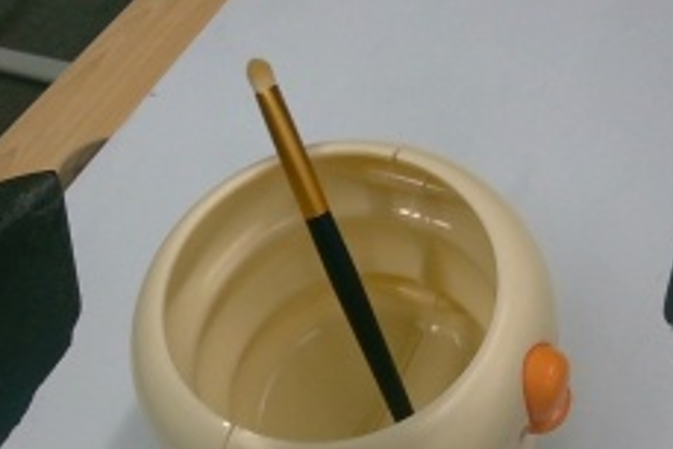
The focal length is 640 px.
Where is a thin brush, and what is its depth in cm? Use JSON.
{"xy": [327, 236], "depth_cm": 16.9}
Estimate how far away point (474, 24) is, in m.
0.349
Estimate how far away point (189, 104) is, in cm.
35.3
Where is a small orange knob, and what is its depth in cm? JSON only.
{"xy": [545, 388], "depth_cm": 13.1}
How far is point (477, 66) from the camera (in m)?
0.330
